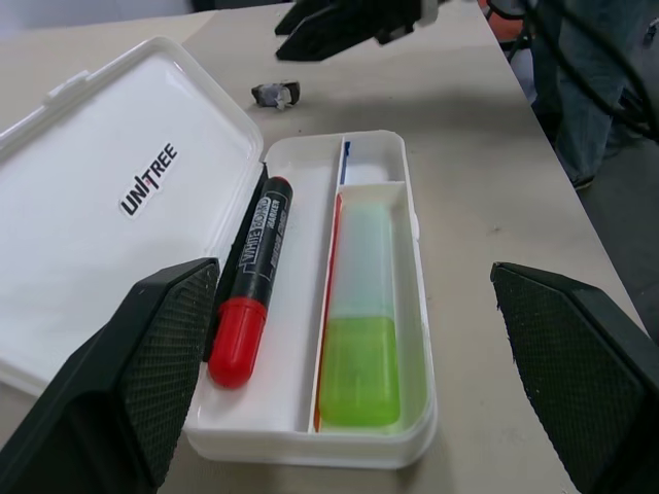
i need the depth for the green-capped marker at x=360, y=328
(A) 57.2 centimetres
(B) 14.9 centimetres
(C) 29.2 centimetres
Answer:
B
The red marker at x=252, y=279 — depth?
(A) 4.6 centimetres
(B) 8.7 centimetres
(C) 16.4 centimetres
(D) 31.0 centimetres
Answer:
C
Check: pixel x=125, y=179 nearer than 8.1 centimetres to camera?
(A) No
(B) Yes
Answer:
A
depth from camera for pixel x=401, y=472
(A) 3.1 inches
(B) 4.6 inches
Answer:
B
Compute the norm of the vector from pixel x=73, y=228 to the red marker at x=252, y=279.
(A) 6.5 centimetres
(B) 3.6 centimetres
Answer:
A
